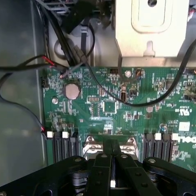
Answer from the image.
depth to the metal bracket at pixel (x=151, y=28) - 0.110 metres
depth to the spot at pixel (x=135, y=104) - 0.193 metres
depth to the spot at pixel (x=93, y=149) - 0.218 metres
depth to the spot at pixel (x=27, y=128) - 0.183 metres
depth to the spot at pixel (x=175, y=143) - 0.212 metres
